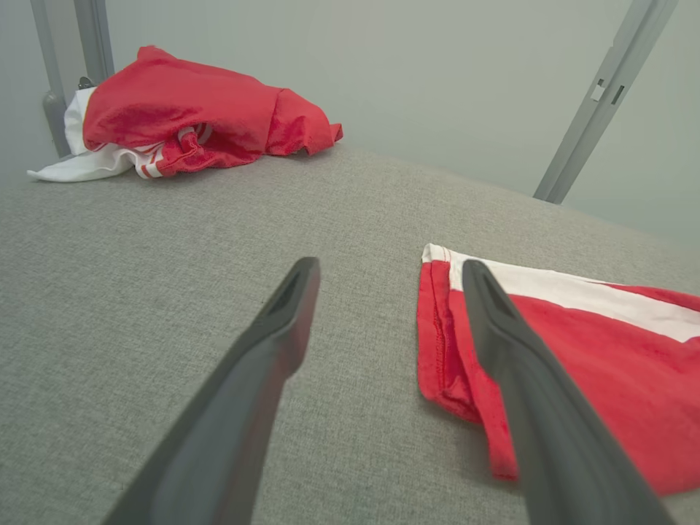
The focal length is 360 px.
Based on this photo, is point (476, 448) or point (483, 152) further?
point (483, 152)

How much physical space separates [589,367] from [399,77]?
0.63 m

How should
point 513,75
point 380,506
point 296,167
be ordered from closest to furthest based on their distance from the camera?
point 380,506 < point 296,167 < point 513,75

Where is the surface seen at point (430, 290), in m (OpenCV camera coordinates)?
(0.057, 0.020, 0.250)

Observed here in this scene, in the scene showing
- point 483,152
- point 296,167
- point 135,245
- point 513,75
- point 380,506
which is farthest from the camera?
point 483,152

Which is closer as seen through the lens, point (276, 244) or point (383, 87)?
point (276, 244)

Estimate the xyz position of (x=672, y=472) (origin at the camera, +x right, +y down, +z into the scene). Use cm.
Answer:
(16.9, 11.2, 17.0)

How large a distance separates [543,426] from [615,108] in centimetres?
80.1

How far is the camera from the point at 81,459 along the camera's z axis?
161mm

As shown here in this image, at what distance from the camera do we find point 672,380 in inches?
8.18

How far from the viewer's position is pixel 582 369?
0.20m

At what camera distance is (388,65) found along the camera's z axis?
2.184ft

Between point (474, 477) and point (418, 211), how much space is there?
0.23 metres

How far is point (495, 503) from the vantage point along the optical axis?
0.540ft

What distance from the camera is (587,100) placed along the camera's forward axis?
2.043 ft

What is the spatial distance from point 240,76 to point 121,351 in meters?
0.33

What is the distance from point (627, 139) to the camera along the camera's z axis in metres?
0.65

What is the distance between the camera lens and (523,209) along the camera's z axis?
1.299 ft

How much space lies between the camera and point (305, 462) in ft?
0.56

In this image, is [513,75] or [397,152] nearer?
[513,75]

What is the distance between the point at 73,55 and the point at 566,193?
1044 mm

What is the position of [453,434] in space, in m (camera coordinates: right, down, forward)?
(0.054, 0.090, 0.184)

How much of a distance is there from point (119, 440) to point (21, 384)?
0.193ft
